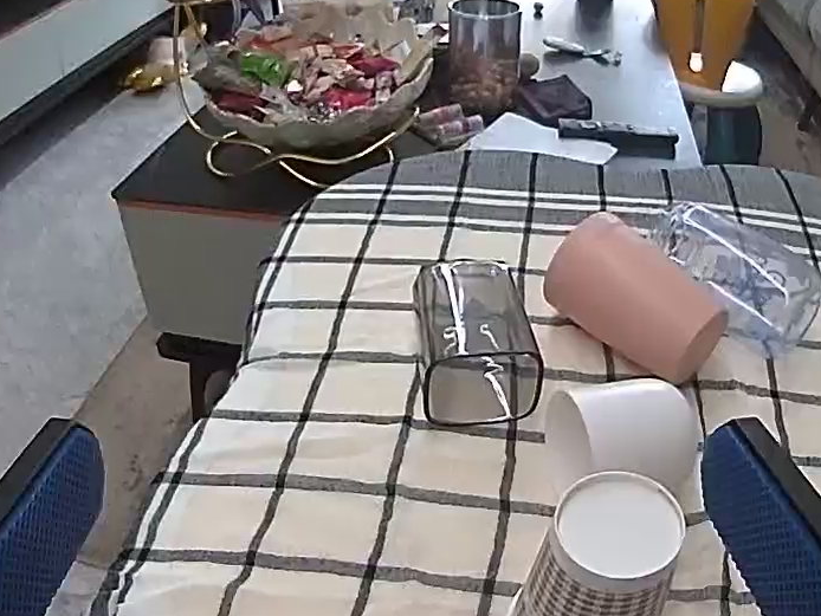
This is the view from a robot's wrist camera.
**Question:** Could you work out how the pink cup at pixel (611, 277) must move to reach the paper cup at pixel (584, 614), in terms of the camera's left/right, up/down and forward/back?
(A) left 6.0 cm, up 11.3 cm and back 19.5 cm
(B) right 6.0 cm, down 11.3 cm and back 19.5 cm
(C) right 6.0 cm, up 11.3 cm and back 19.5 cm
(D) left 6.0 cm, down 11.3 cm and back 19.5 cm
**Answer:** D

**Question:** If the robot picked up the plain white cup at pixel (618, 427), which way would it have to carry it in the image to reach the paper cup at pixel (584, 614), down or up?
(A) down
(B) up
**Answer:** A

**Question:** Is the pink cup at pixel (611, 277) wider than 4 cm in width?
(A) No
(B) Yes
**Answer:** B

